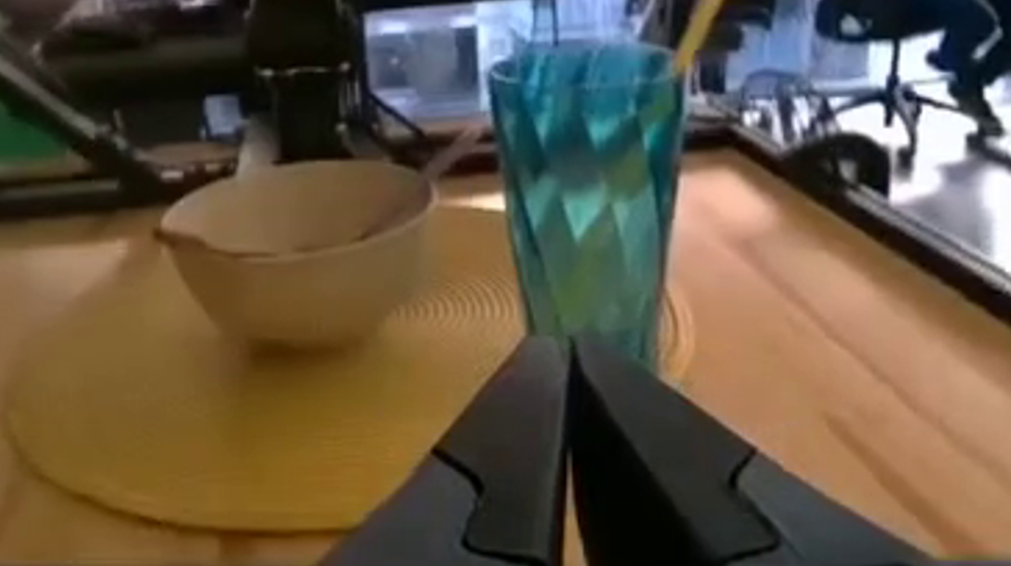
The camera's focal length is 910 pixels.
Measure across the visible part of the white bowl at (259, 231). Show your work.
Actual size ~ 12.2 cm
Edges: (173, 255), (426, 255)
Apparent size = 426 - 173 = 253 px
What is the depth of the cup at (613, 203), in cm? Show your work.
Actual size ~ 6.7 cm
Edges: (505, 195), (674, 208)
Apparent size = sqrt((674 - 505)**2 + (208 - 195)**2) = 169 px
Distance = focal length * actual size / apparent size = 910 * 6.7 / 169 = 36.1 cm
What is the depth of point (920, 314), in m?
0.479
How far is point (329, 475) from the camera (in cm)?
37.0
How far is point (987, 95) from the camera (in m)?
3.298
